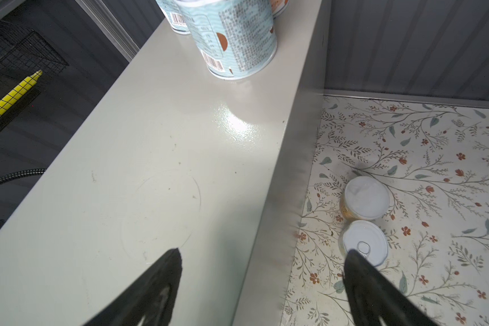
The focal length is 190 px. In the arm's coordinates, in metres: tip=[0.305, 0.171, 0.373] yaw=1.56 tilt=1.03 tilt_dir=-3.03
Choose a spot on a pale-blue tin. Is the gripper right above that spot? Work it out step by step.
Pale-blue tin: pixel (233, 29)
Going straight down, the gripper lands at: (297, 272)
Offset right in the picture ~ -0.015 m
Offset up in the picture ~ 0.145 m
Picture right, in the arm's axes = (cos(yaw), sin(yaw)) = (cos(1.56), sin(1.56)) = (0.011, 1.000)
Picture up, in the arm's axes = (-sin(yaw), cos(yaw)) = (-1.000, 0.011)
Move = offset right * picture right + offset up * picture up = -0.015 * (0.011, 1.000) + 0.145 * (-1.000, 0.011) = (-0.145, -0.013) m
Goal = tip + move = (0.305, 0.171) + (-0.145, -0.013) = (0.160, 0.158) m
Distance to move = sqrt((-0.145)**2 + (-0.013)**2) = 0.146 m
Lined up (within 0.02 m)? 0.146 >= 0.02, so no
